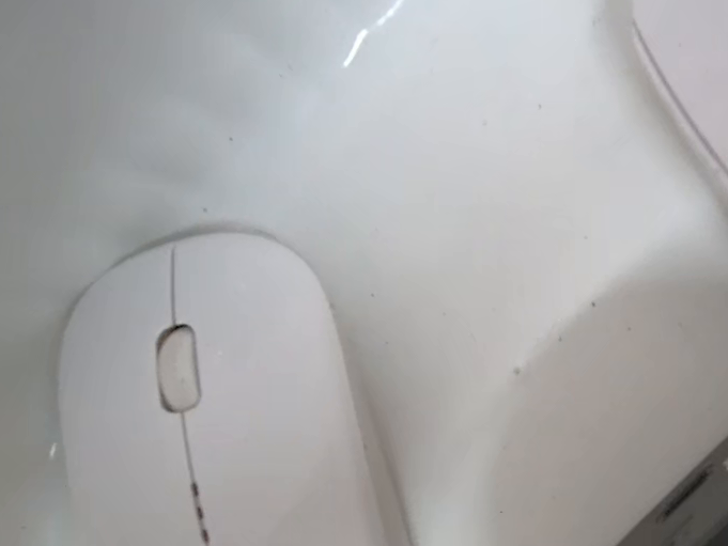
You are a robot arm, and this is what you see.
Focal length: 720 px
(1) For this image, is the point at (407,458) less than 23 cm away from the camera? True or false?
Solution: true
(2) How far back from the lens is the point at (383,486)?
Solution: 15.1 cm
(3) The point at (455,93) is how far from the camera?
Solution: 15.6 cm
